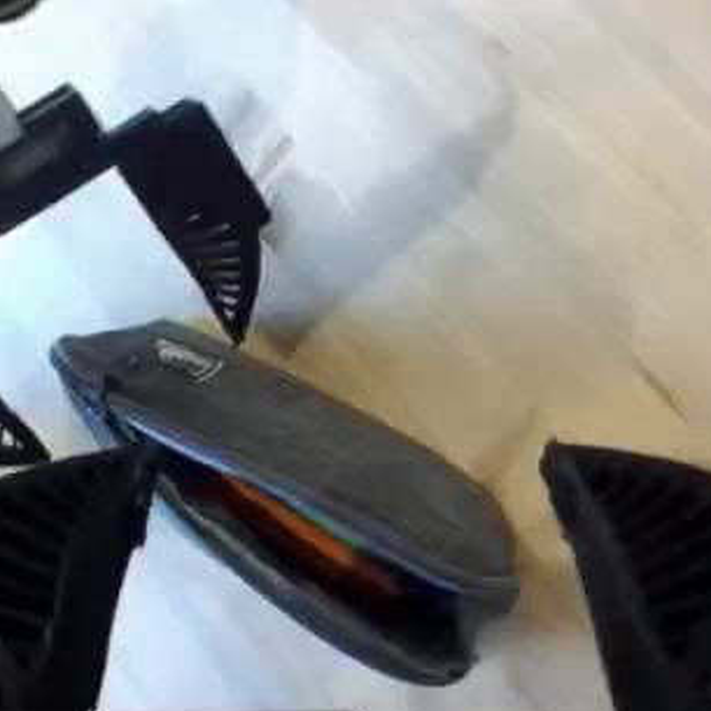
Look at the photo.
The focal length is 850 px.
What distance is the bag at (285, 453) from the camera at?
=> around 34.9 cm
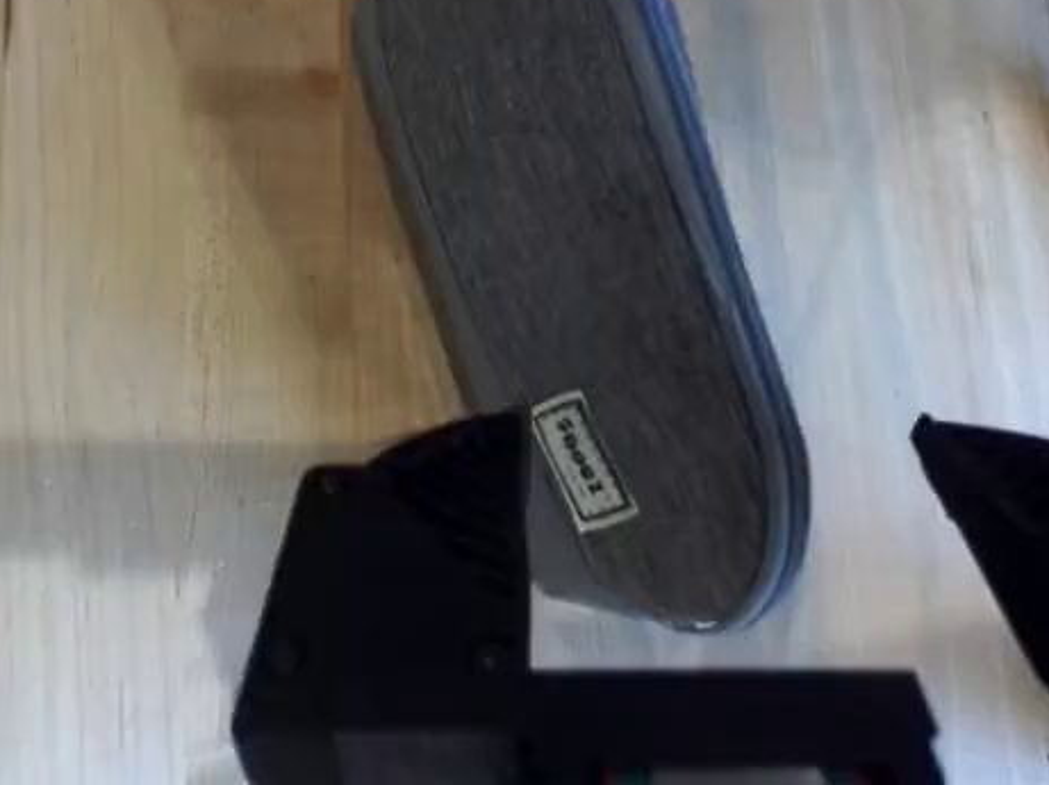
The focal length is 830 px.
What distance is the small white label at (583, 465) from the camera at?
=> around 22.1 cm
